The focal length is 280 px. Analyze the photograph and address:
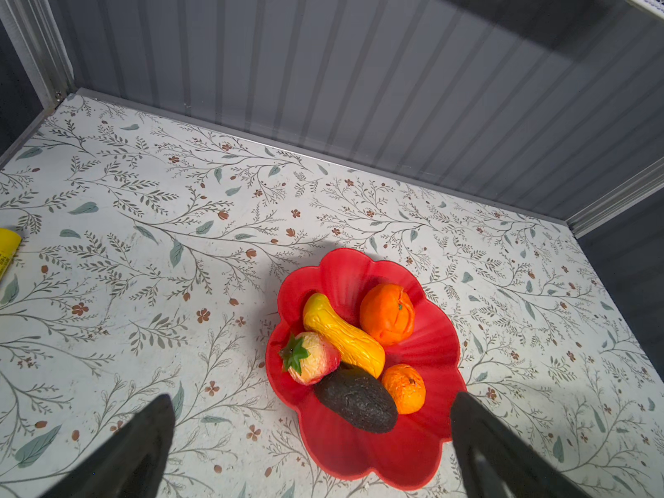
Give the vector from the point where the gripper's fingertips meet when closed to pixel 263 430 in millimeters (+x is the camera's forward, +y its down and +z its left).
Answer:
(200, 131, 66)

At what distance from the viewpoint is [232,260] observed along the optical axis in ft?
1.25

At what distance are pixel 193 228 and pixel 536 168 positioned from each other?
2.385ft

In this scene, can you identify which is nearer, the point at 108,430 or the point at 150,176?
the point at 108,430

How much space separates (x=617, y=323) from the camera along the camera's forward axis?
0.61 m

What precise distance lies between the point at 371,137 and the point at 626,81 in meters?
0.43

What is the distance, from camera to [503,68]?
1.618 feet

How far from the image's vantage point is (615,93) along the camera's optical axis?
0.54 meters

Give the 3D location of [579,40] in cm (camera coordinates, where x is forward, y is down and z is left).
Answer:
(46.8, -30.6, -38.4)

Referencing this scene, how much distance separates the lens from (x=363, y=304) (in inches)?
14.71

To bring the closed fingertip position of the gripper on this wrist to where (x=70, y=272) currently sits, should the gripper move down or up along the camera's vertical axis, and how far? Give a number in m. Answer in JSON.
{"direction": "up", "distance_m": 0.026}

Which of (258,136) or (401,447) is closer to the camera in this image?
(401,447)

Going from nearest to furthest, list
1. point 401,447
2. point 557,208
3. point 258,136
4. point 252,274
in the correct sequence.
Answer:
point 401,447, point 252,274, point 258,136, point 557,208

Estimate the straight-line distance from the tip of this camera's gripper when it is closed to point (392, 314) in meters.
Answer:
0.27

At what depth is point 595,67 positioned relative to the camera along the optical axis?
500 mm

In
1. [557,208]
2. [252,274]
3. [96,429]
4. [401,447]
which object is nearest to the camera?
[96,429]

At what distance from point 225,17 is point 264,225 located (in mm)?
299

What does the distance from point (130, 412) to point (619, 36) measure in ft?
2.67

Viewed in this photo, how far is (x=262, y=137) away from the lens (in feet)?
1.75

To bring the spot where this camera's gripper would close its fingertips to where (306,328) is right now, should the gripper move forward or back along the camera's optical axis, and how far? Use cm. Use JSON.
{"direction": "forward", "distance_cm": 25.0}

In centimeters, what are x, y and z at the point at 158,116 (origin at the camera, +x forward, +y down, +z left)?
(46.9, -21.7, 30.6)

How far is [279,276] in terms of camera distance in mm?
395

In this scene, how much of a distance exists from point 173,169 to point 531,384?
0.64 meters

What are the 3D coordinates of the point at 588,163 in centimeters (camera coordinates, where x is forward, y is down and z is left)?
(66.1, -17.6, -56.2)

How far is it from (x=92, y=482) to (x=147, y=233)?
364mm

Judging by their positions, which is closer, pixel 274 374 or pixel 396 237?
pixel 274 374

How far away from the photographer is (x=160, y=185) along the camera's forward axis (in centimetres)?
40.1
